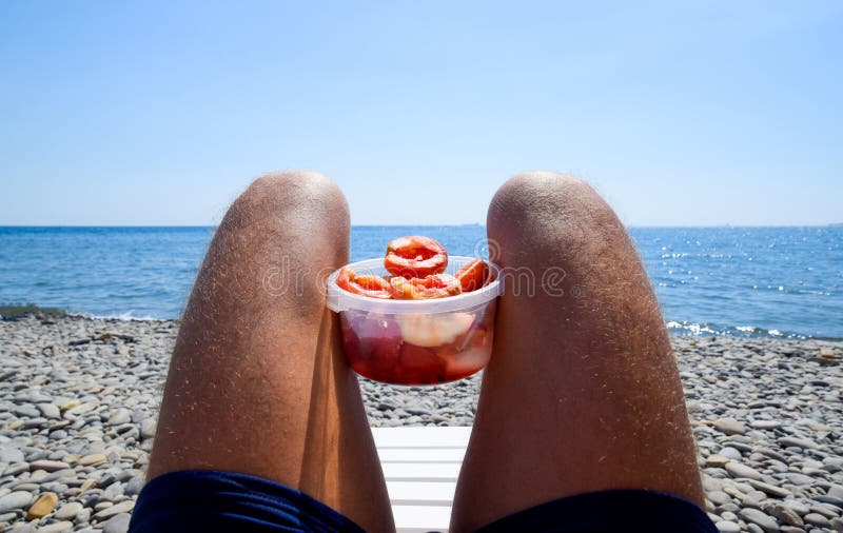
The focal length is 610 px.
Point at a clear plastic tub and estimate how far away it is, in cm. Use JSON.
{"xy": [416, 330], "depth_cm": 49.0}
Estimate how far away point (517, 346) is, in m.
0.535
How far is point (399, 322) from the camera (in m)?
0.489
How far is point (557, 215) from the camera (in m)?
0.560
